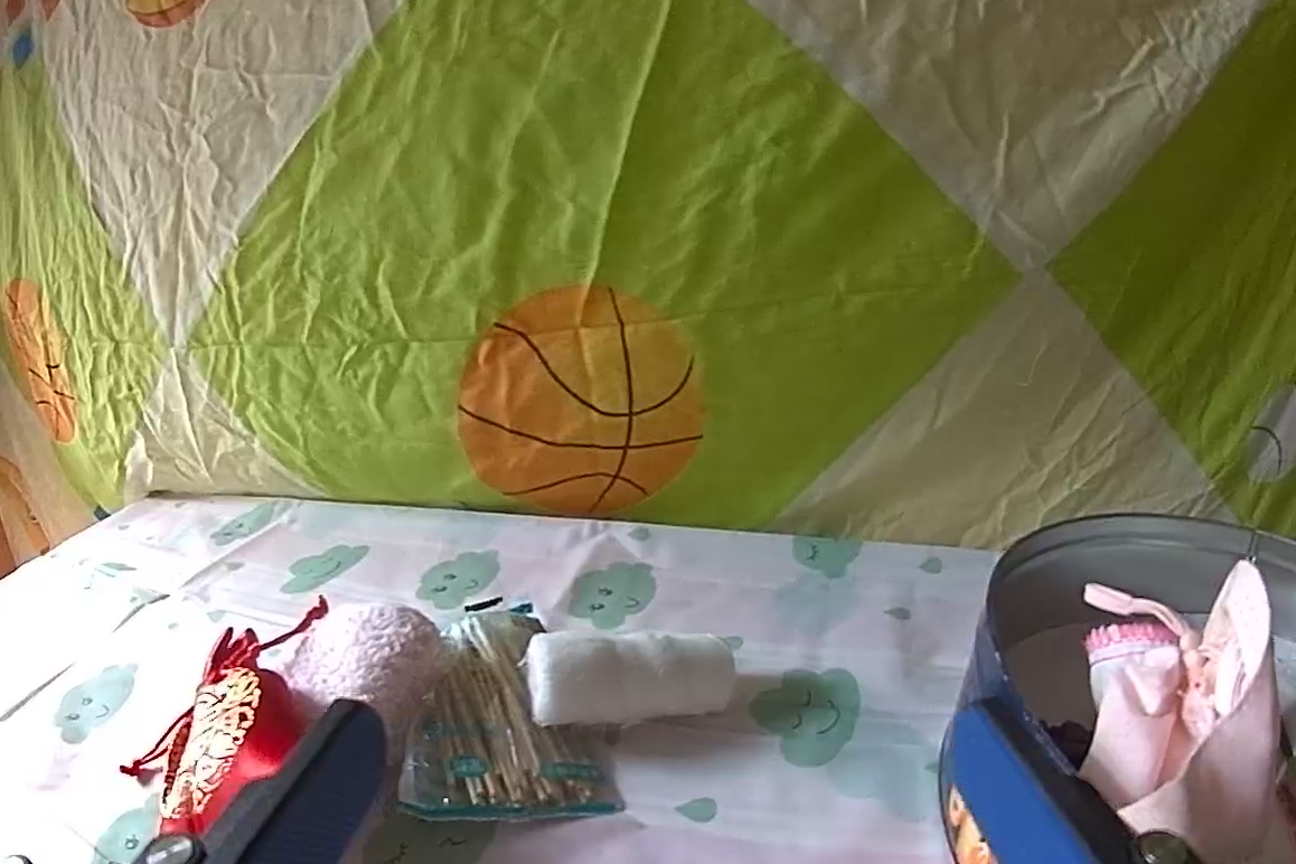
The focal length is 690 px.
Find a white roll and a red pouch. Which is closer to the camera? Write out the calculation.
White roll: pixel (582, 676), depth ≈ 23.9 cm
Red pouch: pixel (240, 726), depth ≈ 18.4 cm
Comparison: 18.4 < 23.9
Closer: red pouch
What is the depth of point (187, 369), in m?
0.41
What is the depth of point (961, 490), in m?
0.39
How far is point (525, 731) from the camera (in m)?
0.24
